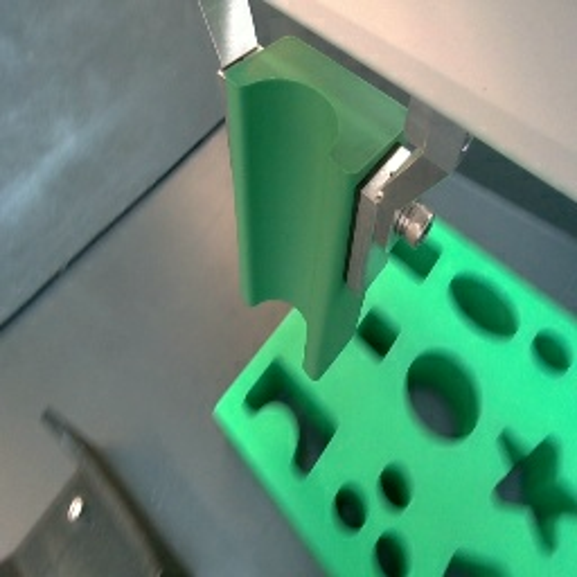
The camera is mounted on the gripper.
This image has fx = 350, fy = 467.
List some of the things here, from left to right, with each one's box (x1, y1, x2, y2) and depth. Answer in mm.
1. black metal bracket: [0, 410, 187, 577]; 262 mm
2. green shape sorting board: [214, 223, 577, 577]; 282 mm

